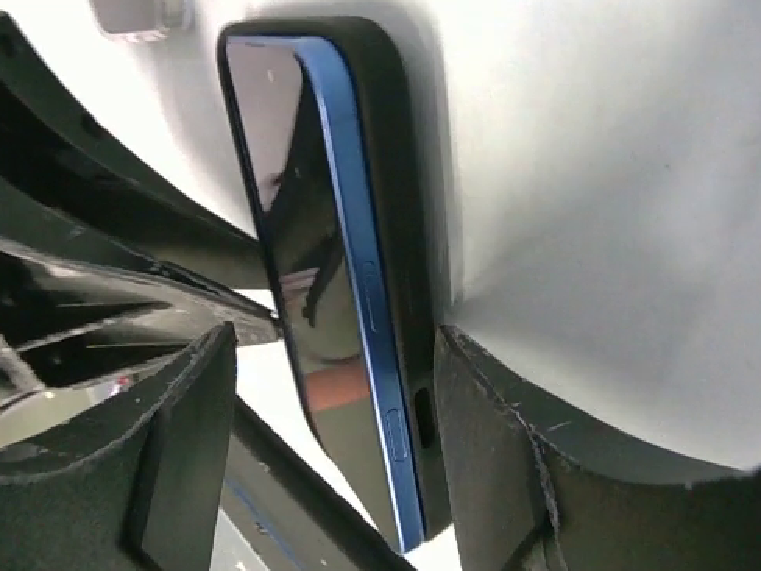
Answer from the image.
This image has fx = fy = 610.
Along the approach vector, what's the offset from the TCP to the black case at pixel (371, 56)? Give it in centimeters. 3.1cm or so.
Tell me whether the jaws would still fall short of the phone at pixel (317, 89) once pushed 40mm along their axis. no
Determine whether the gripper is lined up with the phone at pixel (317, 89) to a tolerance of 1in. no
